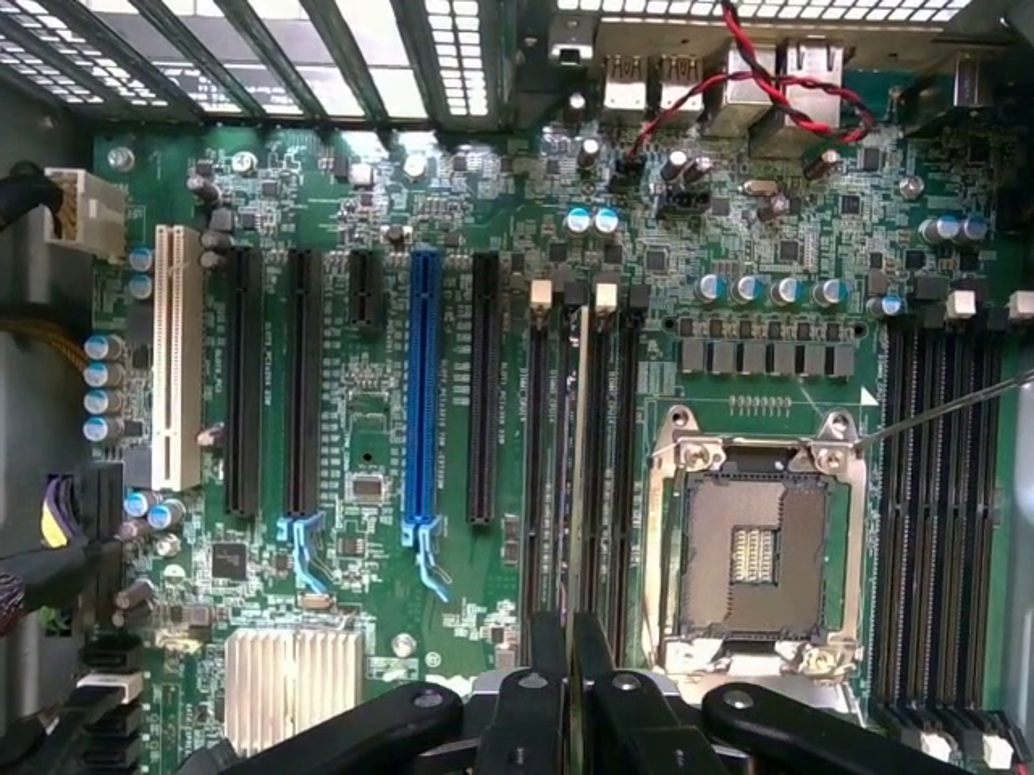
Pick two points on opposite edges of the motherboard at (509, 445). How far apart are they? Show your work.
Real size ~ 32.0 cm
Edges: (96, 451), (1013, 439)
Apparent size = sqrt((1013 - 96)**2 + (451 - 439)**2) = 917 px
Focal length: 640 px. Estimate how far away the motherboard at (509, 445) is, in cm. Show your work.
Depth = focal length * real size / apparent size = 640 * 32.0 / 917 = 22.3 cm
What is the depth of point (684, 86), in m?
0.202
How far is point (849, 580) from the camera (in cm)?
22.1
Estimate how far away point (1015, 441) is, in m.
0.221
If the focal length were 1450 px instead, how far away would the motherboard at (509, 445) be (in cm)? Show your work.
Depth = focal length * real size / apparent size = 1450 * 32.0 / 917 = 50.6 cm
